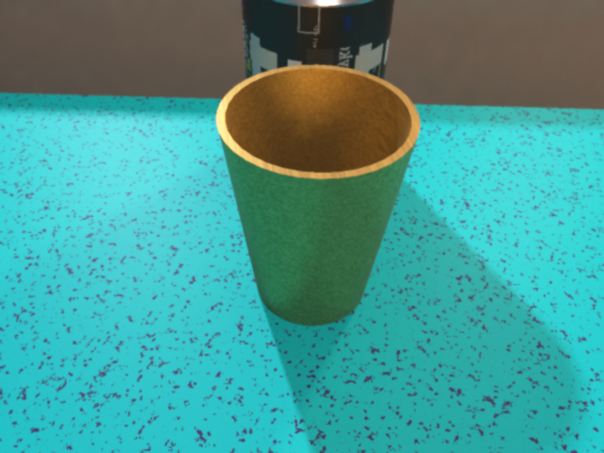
the cup at column 309, row 212 z distance from camera - 189 millimeters
distance between the cup at column 309, row 212 and point column 296, row 291 - 50 millimeters
point column 233, row 121 vs point column 482, row 340 farther - point column 482, row 340
d(point column 233, row 121, point column 506, row 184) - 181 millimeters
sensor-to-point column 296, row 291 distance - 228 millimeters
farthest of point column 506, row 184 and point column 368, row 107 - point column 506, row 184
